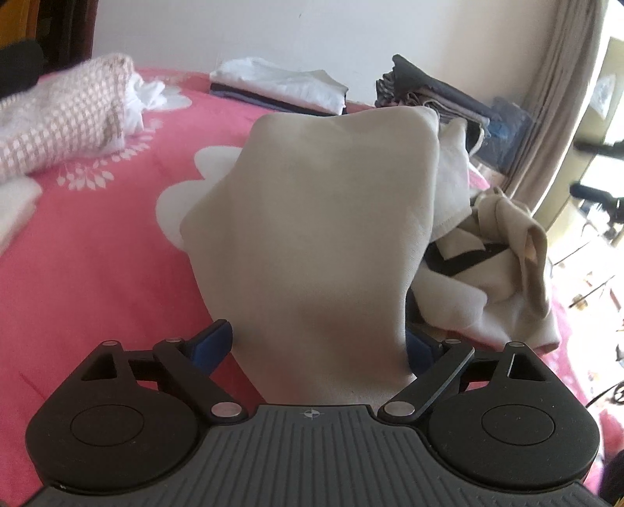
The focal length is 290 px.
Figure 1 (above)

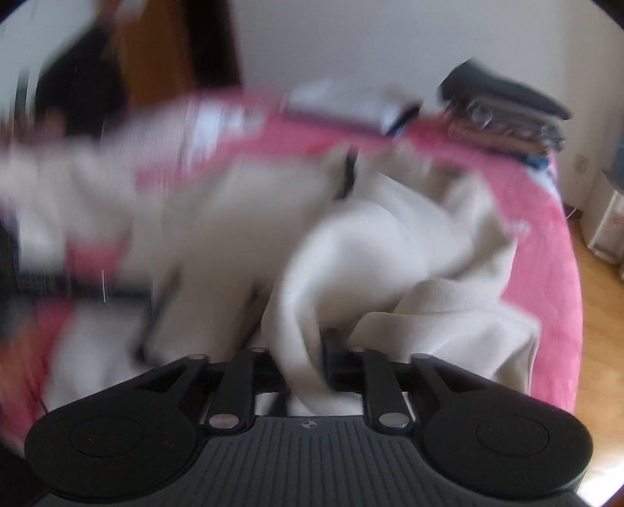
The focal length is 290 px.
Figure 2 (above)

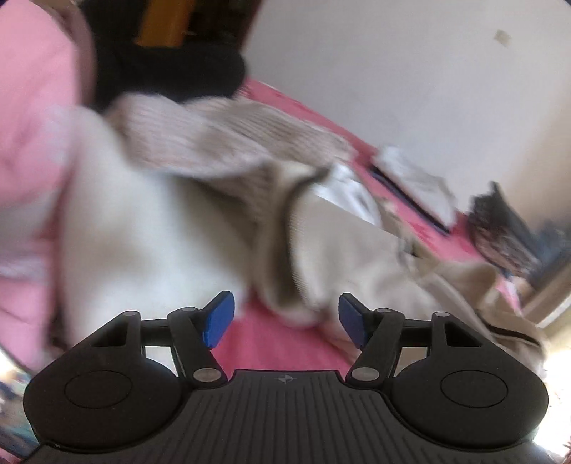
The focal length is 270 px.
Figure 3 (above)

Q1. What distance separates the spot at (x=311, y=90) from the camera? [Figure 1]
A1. 51.2 centimetres

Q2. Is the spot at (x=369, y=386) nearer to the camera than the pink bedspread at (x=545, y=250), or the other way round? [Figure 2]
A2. the spot at (x=369, y=386)

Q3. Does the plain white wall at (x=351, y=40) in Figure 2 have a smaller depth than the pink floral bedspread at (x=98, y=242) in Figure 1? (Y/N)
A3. N

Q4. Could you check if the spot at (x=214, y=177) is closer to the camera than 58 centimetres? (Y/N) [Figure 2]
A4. Y

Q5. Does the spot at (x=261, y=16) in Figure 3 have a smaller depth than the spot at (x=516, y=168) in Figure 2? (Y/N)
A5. N

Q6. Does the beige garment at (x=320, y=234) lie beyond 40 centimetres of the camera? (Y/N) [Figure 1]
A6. N

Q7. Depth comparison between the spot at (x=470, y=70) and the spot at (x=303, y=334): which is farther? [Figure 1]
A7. the spot at (x=470, y=70)

